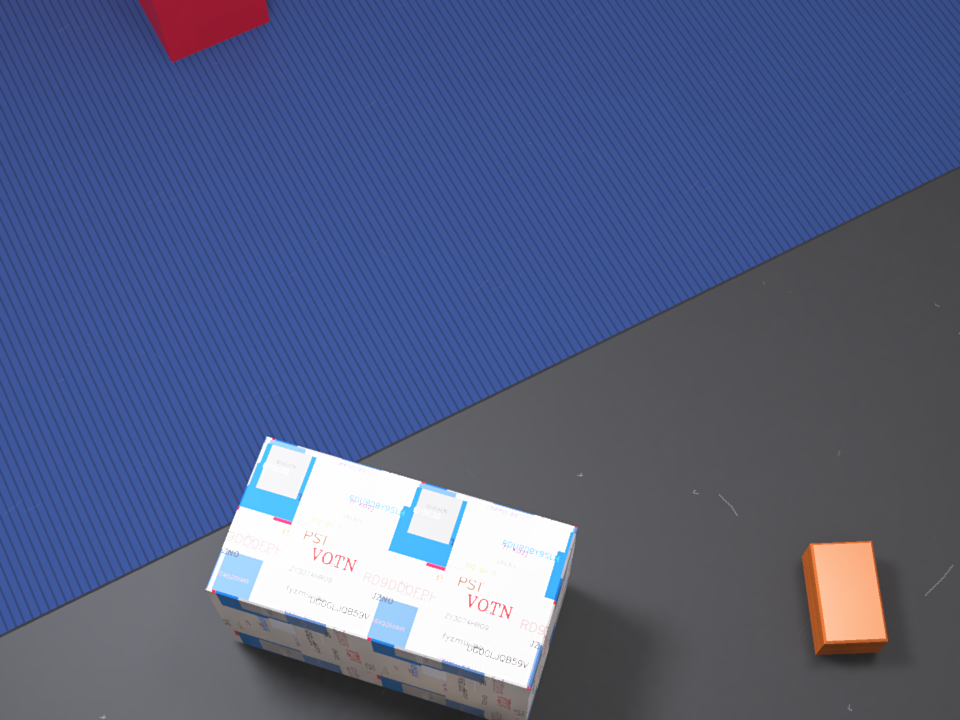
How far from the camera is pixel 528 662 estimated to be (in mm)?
558

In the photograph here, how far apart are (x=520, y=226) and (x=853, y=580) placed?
1027mm

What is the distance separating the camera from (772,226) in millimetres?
1622

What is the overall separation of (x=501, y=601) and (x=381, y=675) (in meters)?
0.074

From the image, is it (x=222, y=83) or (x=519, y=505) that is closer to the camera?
(x=519, y=505)

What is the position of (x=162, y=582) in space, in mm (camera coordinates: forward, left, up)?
(649, 136, -95)

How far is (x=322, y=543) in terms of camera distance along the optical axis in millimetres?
577

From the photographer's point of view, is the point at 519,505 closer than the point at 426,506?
No

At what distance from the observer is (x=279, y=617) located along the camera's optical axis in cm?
57.4

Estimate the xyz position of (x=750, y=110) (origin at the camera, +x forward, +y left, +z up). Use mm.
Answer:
(1684, -300, 276)

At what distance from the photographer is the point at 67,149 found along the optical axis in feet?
5.459

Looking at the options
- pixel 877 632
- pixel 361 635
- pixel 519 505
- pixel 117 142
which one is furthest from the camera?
pixel 117 142

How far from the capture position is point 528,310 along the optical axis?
5.182 ft

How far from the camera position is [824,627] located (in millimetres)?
620

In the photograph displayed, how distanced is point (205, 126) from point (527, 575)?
119.9 cm

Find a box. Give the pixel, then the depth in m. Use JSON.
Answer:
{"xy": [393, 581], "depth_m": 0.571}

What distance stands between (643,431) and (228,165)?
1064mm

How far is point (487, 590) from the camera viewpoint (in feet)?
1.868
